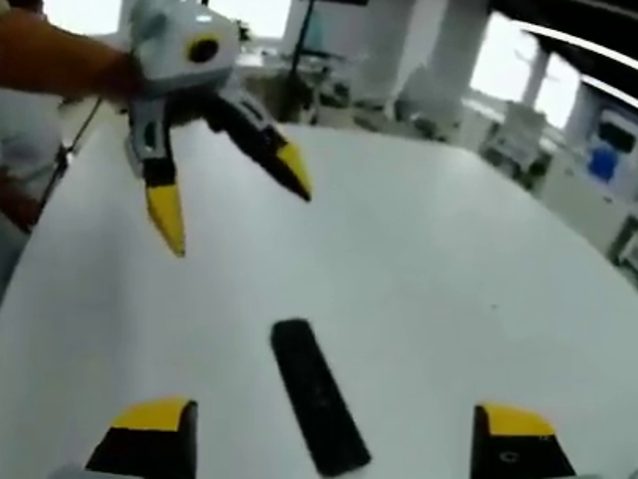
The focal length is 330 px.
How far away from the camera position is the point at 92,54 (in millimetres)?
207

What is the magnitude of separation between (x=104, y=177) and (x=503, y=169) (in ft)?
10.276

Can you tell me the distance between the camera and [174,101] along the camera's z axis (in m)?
0.229

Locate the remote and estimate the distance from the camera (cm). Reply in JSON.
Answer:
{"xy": [317, 394], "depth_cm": 25.1}

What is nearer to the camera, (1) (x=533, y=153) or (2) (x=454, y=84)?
(1) (x=533, y=153)

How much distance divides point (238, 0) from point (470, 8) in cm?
261.6

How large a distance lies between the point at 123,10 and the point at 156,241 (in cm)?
374.6

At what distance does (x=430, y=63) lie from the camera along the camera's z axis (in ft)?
10.650

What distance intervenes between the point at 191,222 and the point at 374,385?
0.300 metres

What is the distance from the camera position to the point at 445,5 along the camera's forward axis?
9.333ft

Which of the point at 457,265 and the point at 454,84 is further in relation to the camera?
the point at 454,84

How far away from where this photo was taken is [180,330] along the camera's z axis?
0.284 metres

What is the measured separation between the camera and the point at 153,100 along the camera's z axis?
21.7 cm

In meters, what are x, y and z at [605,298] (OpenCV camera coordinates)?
(0.586, 0.120, 0.487)

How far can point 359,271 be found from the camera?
410 mm

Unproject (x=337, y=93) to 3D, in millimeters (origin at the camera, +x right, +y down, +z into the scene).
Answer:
(131, -1060, 2259)

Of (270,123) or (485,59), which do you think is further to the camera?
(485,59)

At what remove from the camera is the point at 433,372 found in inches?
11.84
